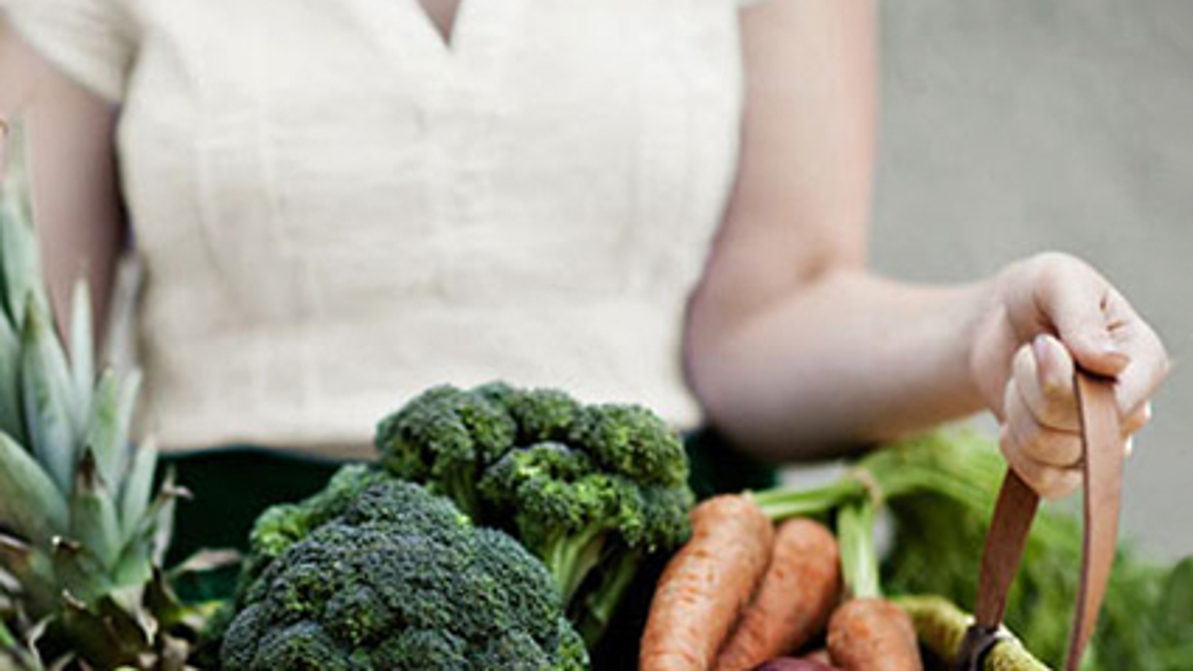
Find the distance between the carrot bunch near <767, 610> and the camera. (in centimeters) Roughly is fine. About 97 centimeters.
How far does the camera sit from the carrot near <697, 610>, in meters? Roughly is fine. About 0.89 meters.
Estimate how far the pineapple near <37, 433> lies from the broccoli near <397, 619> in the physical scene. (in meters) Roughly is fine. About 0.24 meters.
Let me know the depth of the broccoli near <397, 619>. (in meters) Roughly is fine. About 0.81 meters.
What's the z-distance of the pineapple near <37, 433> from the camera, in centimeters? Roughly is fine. About 96 centimeters.
